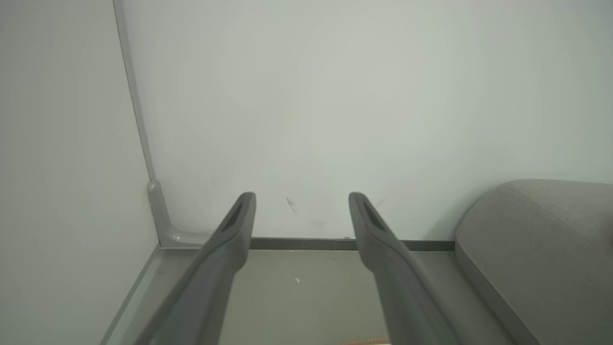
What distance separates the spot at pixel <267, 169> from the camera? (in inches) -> 23.4 in
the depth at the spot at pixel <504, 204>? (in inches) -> 22.4 in
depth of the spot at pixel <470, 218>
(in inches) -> 26.1 in
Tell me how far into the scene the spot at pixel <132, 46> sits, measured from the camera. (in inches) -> 17.0 in
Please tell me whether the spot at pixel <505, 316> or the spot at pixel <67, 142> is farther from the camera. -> The spot at pixel <505, 316>
